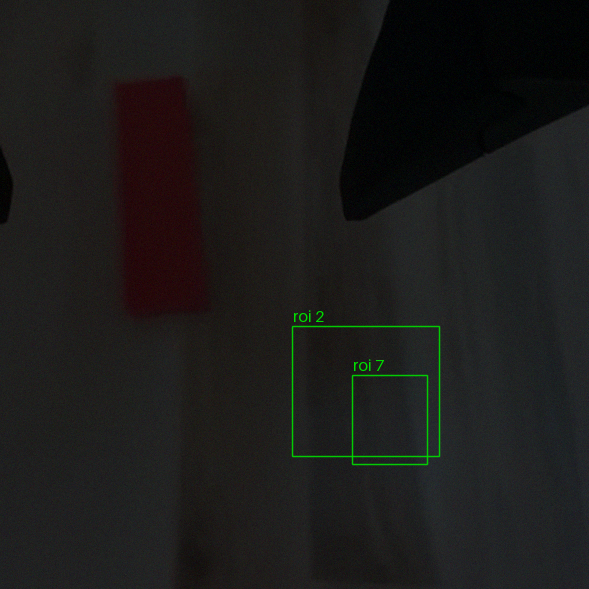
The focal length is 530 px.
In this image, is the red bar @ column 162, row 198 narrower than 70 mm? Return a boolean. True
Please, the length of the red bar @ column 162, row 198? 90 mm
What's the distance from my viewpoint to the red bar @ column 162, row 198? 189 mm
